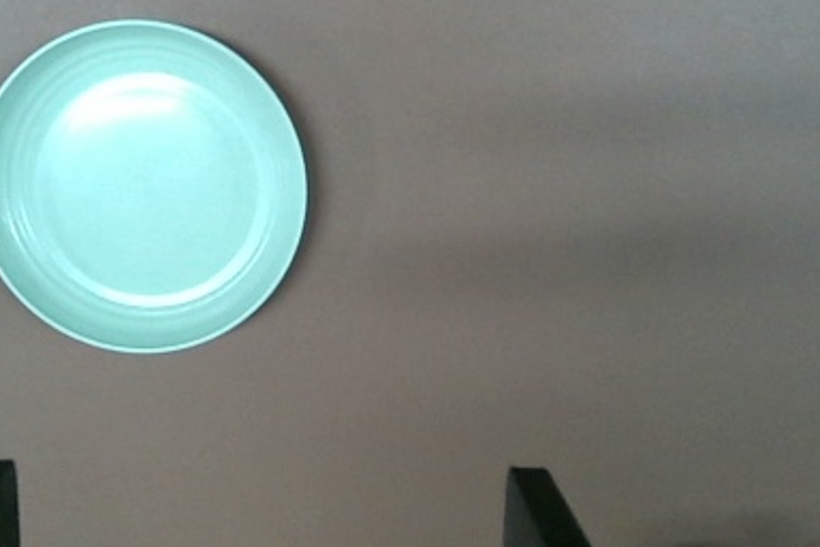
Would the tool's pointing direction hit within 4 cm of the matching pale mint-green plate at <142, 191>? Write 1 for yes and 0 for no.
0
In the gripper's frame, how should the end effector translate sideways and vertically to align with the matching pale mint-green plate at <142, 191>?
left 9.7 cm / up 3.4 cm
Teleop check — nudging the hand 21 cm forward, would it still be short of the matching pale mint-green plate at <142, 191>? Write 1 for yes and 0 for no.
1
